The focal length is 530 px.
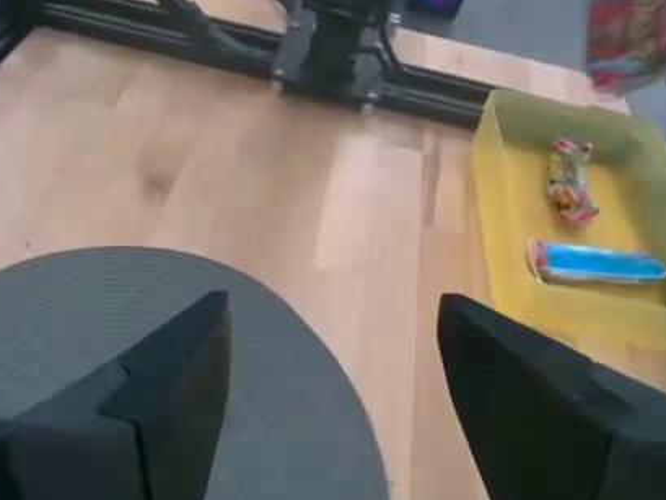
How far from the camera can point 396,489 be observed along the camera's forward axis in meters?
0.361

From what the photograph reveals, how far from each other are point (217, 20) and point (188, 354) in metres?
0.637

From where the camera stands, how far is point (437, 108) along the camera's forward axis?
2.001 ft

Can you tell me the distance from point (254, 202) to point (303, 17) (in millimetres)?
291

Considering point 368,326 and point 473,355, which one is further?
point 368,326

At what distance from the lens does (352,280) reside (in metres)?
0.458

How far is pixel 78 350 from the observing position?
365 millimetres

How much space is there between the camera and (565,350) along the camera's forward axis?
0.083 meters

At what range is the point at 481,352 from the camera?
3.53 inches

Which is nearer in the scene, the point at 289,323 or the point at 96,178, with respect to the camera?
the point at 289,323

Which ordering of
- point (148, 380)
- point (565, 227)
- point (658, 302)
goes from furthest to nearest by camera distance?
point (565, 227), point (658, 302), point (148, 380)

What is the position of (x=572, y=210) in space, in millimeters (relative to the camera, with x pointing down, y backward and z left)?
(-39, -539, -233)

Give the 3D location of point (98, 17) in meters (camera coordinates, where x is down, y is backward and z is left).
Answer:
(-0.273, -0.587, 0.275)

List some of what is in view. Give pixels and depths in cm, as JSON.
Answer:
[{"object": "brownish bar", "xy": [567, 178], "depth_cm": 57.0}, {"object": "blue bar", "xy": [596, 264], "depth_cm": 49.2}]

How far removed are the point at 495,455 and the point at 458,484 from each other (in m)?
0.319

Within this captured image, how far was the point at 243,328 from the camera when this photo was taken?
0.405m

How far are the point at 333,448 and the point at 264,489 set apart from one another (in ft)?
0.176

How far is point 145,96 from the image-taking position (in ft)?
1.787
